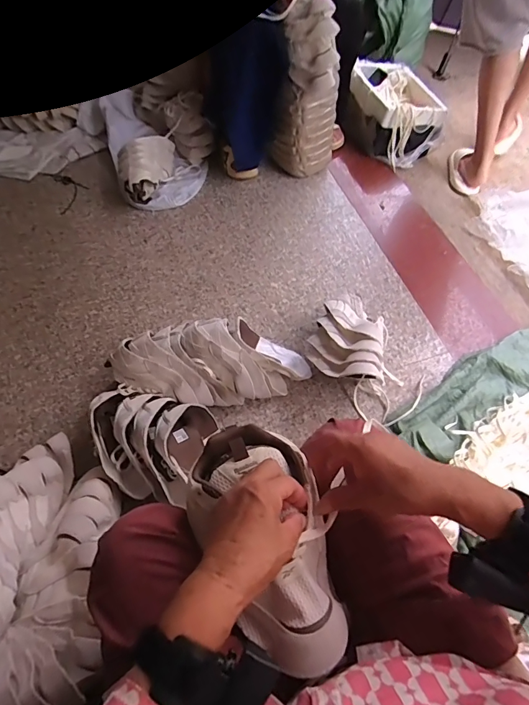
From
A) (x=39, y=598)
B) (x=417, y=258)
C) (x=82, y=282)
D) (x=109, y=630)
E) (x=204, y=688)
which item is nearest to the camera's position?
(x=204, y=688)

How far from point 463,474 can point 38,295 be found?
1.149 meters

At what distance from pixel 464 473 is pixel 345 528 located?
159 millimetres

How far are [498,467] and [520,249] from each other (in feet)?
2.613

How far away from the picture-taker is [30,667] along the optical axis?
559mm

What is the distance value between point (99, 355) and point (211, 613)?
33.58 inches

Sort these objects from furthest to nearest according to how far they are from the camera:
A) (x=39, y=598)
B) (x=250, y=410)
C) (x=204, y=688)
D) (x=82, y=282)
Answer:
(x=82, y=282)
(x=250, y=410)
(x=39, y=598)
(x=204, y=688)

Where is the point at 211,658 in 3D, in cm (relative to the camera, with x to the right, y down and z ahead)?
(-3.7, 21.1, 26.7)

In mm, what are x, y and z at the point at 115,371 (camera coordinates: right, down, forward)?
(-328, 42, 870)

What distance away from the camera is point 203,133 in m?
1.375

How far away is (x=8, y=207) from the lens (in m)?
1.304

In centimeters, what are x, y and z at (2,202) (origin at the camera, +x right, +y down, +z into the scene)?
(-87.0, -49.8, 131.9)

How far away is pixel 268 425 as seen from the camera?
90.8 centimetres

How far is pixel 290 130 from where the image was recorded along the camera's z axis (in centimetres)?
125.2

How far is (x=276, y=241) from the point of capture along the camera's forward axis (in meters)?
1.227

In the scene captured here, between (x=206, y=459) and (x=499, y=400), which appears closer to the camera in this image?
(x=206, y=459)

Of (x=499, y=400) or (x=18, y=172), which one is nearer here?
(x=499, y=400)

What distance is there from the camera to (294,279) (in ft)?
3.753

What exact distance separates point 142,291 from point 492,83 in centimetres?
126.0

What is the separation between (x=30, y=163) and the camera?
1.420 m

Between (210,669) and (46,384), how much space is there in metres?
0.872

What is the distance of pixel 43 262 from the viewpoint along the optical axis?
1176mm
